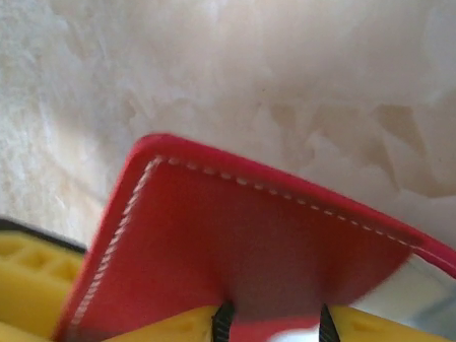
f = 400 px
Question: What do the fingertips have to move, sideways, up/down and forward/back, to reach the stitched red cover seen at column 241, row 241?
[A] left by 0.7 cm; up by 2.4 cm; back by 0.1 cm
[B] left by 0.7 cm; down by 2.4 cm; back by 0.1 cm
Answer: [A]

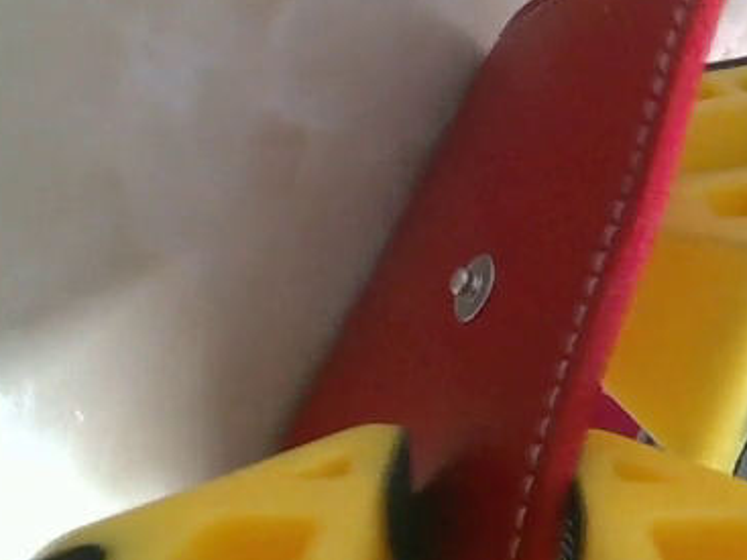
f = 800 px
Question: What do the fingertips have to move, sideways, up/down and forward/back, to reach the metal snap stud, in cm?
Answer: left by 0.1 cm; up by 1.1 cm; forward by 2.2 cm

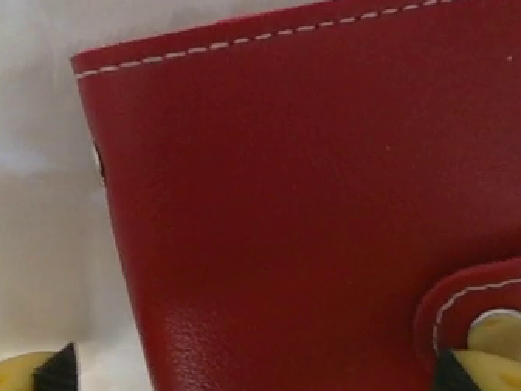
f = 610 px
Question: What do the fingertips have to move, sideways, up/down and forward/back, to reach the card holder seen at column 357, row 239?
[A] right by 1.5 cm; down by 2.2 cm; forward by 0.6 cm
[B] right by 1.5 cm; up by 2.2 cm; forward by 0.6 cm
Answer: [B]

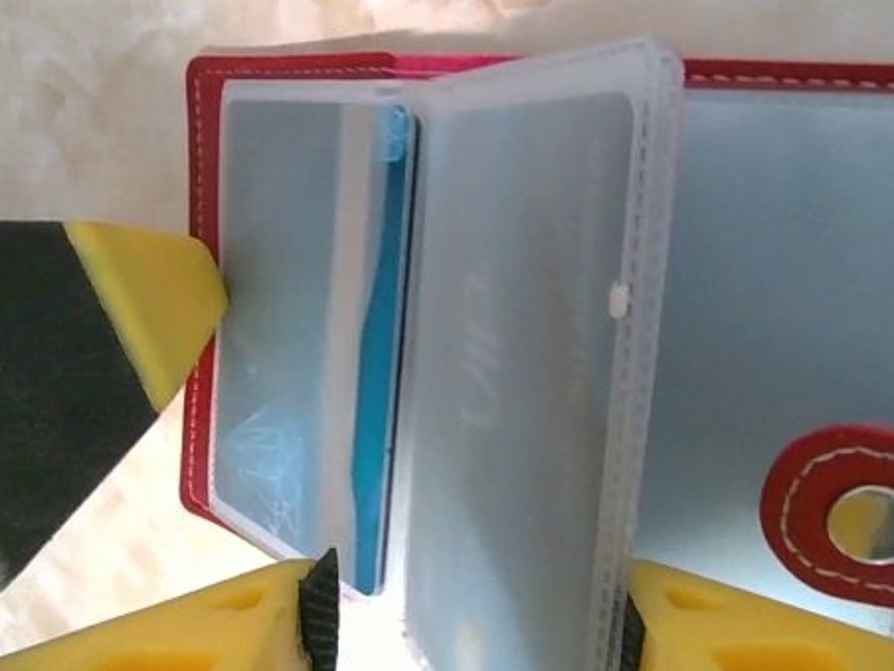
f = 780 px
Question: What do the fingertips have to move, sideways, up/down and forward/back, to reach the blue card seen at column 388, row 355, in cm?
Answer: left by 1.3 cm; up by 0.8 cm; forward by 4.5 cm

